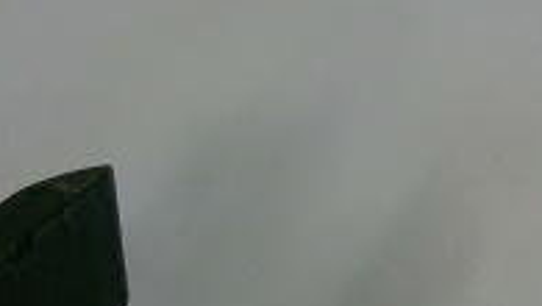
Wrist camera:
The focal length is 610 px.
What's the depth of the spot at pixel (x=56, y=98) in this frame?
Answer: ~29.0 cm
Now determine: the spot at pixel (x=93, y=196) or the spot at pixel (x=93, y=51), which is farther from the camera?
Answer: the spot at pixel (x=93, y=51)
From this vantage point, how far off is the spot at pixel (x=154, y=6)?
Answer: ~31.3 cm
